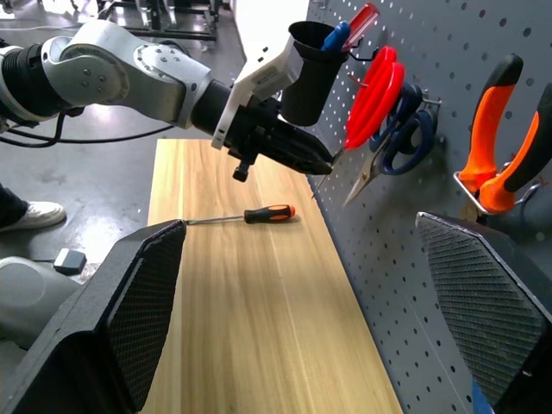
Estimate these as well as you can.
Looking at the point at (122,241) and the point at (310,202), the one further back is the point at (310,202).
From the lens, the point at (475,254) is about 7.7 centimetres away.
The estimated depth of the point at (55,279) from the camera is 43.5 centimetres.
